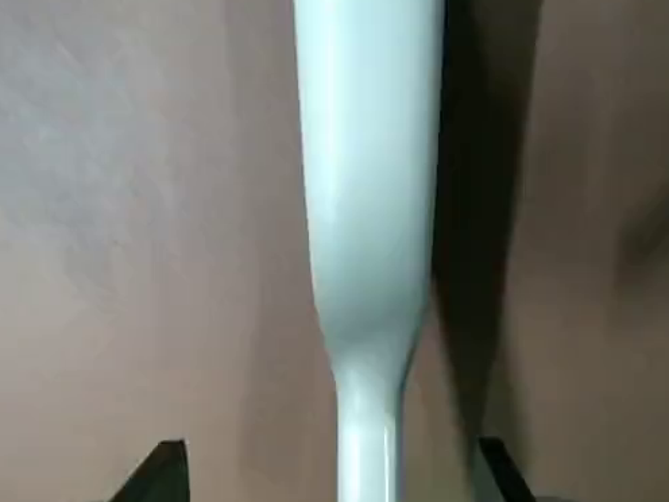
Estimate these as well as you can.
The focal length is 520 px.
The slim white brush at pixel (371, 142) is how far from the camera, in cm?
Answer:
About 14.1 cm
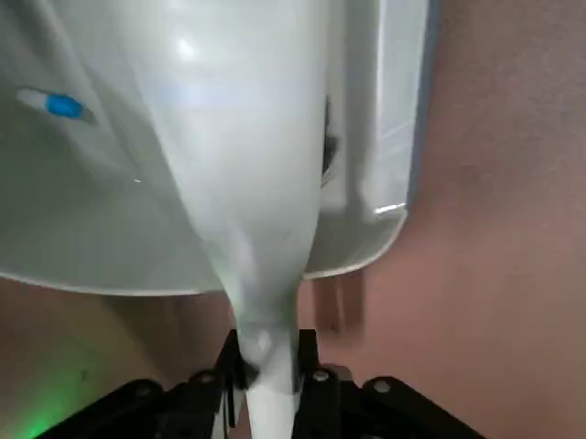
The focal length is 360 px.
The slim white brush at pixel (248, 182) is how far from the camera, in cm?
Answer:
About 10.2 cm
